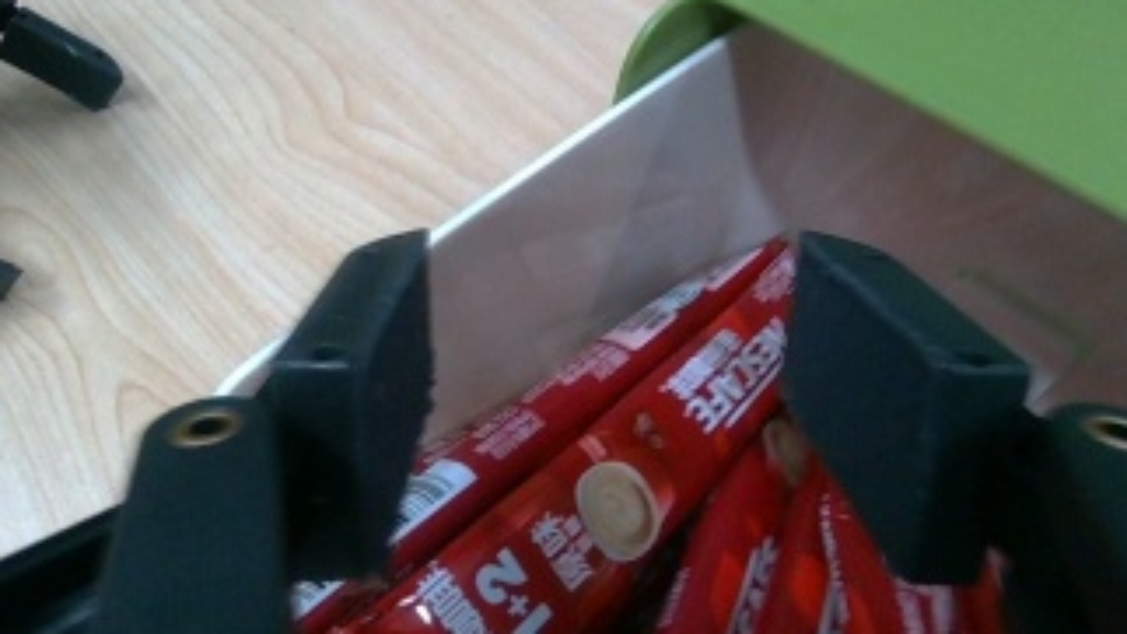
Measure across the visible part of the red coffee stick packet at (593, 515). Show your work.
Actual size ~ 2.1 cm
Opposite edges: (551, 464), (639, 569)
Size in pixels = sqrt((639 - 551)**2 + (569 - 464)**2) = 137 px
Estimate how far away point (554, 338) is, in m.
0.154
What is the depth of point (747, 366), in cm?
14.9
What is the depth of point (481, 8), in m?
0.343
